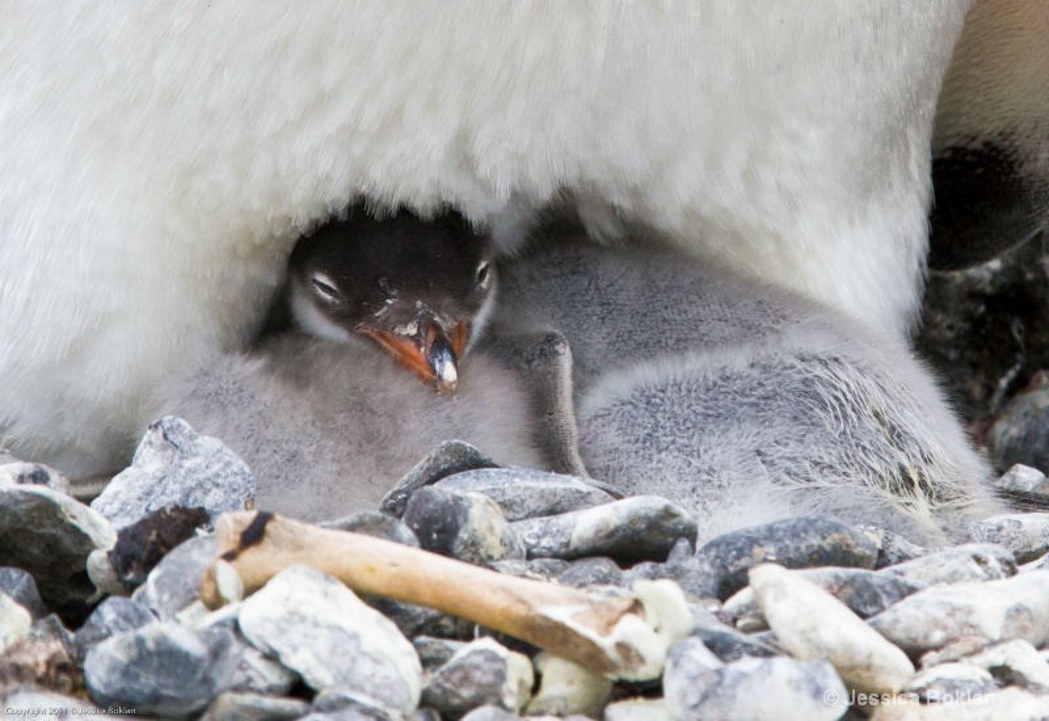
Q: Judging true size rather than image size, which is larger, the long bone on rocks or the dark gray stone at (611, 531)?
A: The long bone on rocks.
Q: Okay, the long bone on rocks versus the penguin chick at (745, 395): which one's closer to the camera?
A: The long bone on rocks.
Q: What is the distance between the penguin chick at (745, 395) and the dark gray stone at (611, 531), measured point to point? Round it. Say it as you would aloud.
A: Nine centimetres.
